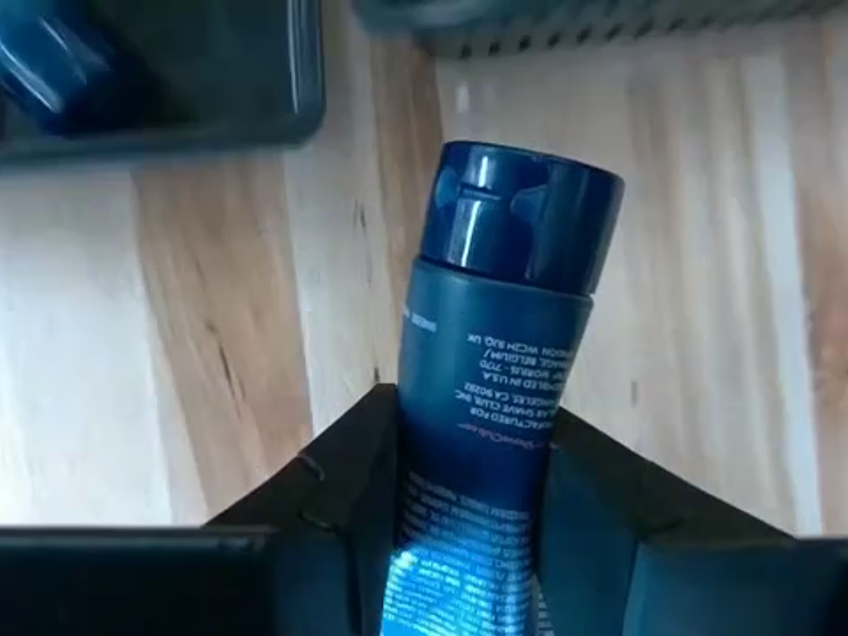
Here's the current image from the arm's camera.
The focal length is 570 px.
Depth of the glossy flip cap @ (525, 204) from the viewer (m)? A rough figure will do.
About 0.07 meters

